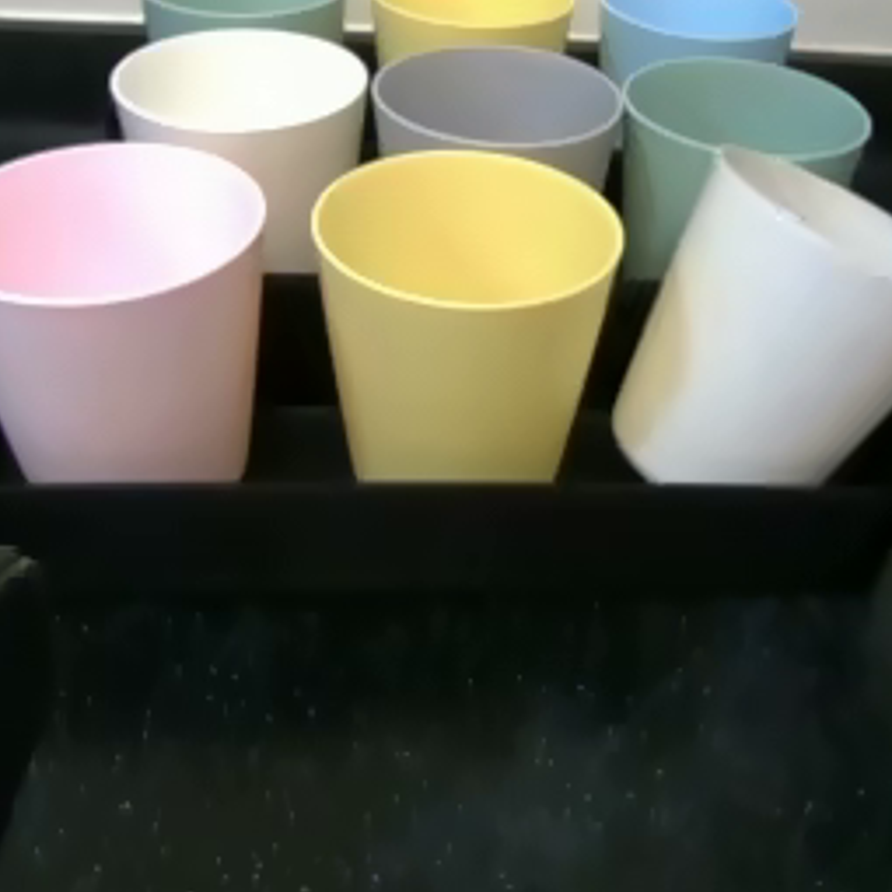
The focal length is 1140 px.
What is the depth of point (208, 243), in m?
0.288
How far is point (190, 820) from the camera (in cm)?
23.7
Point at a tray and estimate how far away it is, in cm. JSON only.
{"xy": [383, 519], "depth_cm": 26.6}
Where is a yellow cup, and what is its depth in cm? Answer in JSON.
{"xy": [466, 309], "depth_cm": 24.0}
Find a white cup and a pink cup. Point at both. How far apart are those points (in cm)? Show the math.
White cup: at (781, 327), depth ≈ 25.7 cm
Pink cup: at (103, 309), depth ≈ 23.5 cm
Offset across the image ≈ 14.6 cm
Depth offset = 25.7 - 23.5 = 2.2 cm
Total distance = sqrt(offset across the image^2 + depth offset^2) = sqrt(14.6^2 + 2.2^2) = 14.8 cm
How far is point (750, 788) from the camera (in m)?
0.253
